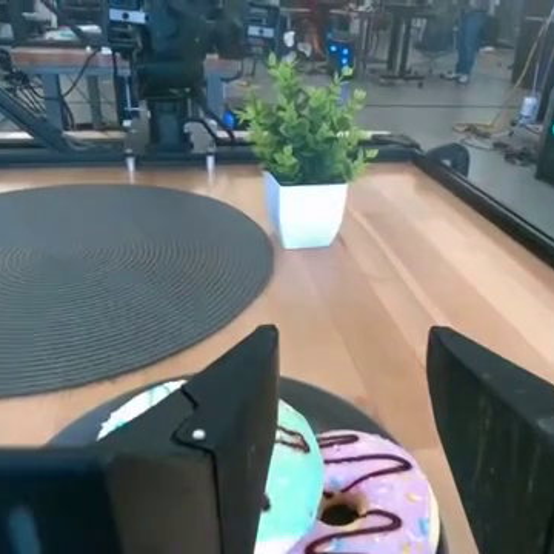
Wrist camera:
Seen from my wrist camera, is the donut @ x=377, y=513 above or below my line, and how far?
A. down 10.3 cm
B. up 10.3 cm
A
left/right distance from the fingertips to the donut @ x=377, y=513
Right 1.9 cm.
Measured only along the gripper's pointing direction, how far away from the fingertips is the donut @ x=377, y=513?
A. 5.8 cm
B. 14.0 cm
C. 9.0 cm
A
